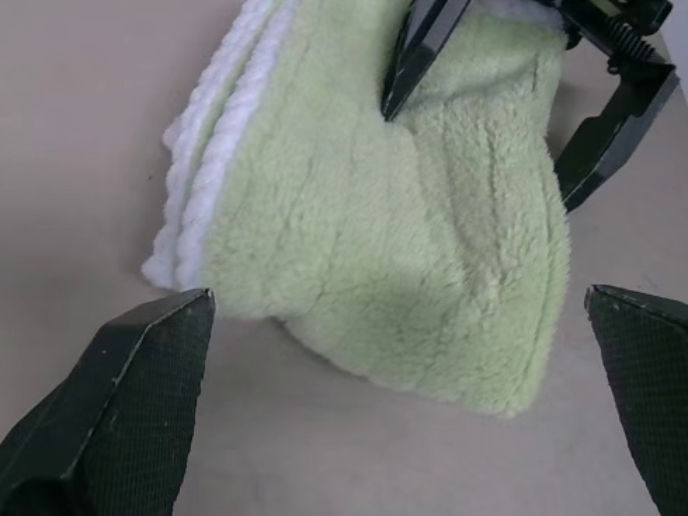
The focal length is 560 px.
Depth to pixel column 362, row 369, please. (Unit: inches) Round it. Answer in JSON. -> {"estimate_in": 6}
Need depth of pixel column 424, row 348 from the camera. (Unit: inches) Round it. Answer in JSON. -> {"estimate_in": 6}
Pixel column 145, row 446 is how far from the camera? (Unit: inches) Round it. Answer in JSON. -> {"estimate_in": 3}
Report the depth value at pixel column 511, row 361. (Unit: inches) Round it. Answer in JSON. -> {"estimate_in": 6}
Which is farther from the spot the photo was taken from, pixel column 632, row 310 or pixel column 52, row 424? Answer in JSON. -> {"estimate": "pixel column 632, row 310"}
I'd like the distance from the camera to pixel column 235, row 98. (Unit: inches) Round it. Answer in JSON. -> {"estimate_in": 6}
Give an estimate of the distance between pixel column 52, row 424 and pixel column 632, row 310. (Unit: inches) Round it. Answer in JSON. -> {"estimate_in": 3}
